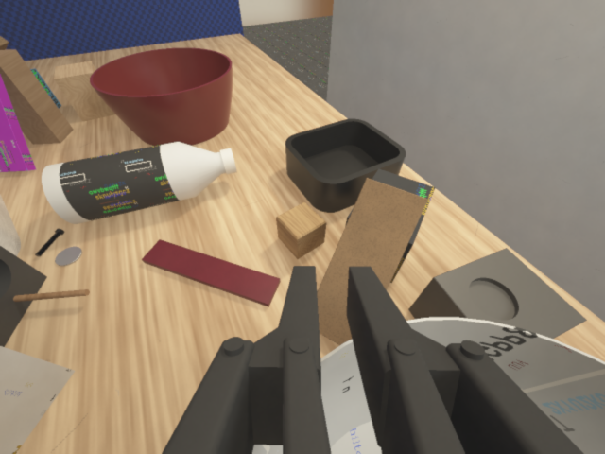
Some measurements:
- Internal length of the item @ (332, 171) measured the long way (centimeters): 11
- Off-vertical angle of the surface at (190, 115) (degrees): 15
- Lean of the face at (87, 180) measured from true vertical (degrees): 52
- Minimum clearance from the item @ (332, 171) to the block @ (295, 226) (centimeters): 3
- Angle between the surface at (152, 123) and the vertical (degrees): 15
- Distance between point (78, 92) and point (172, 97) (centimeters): 23
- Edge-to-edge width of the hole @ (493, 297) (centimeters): 3
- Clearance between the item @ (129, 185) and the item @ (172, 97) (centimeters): 6
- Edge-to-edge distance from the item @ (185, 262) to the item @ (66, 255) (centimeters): 7
